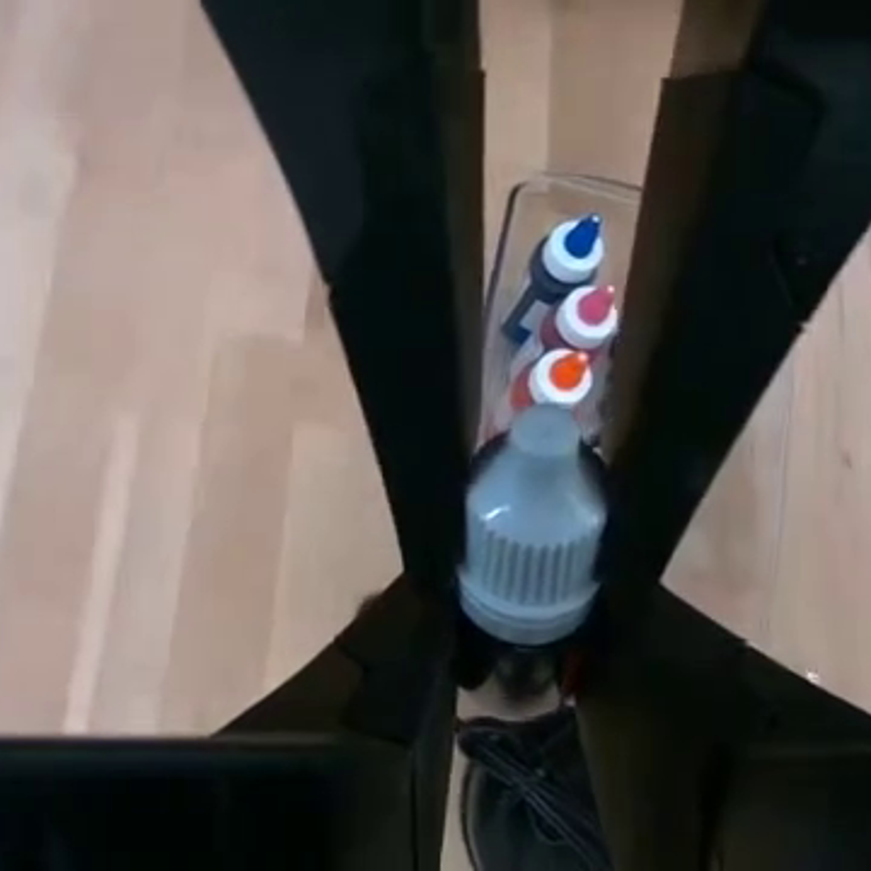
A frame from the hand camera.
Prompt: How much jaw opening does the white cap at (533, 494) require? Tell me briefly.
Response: Roughly 1.4 centimeters.

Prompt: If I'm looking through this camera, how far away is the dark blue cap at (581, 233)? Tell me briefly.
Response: Roughly 38.5 centimeters.

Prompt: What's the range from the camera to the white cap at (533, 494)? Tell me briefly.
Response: Roughly 8.1 centimeters from the viewpoint.

